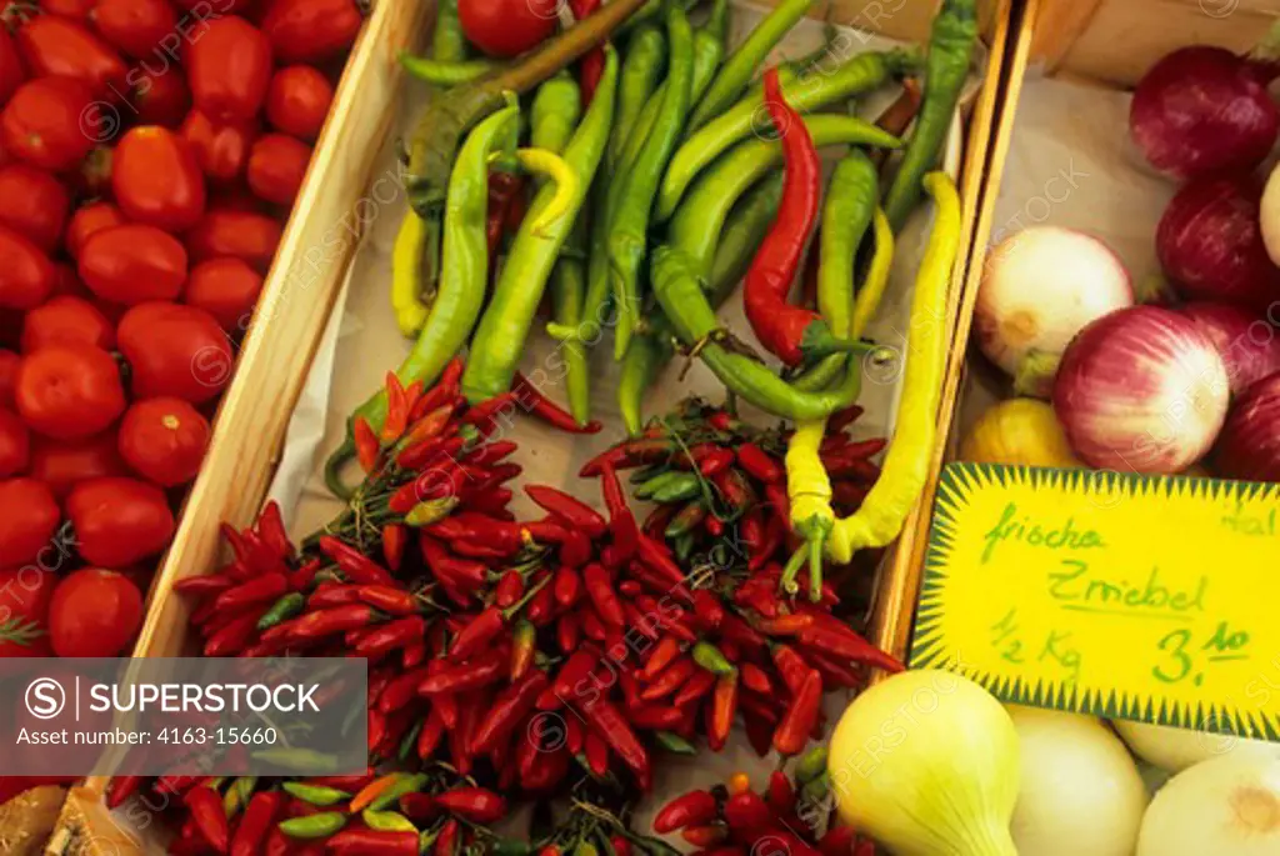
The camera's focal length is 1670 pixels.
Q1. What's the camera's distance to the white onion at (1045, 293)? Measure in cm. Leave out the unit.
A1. 70.4

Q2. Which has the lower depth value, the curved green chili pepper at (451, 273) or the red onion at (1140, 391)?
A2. red onion

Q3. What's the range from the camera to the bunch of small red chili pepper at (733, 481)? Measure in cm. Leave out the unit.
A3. 69.3

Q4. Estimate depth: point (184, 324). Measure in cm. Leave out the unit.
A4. 73.8

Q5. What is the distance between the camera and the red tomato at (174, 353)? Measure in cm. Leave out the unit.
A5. 73.0

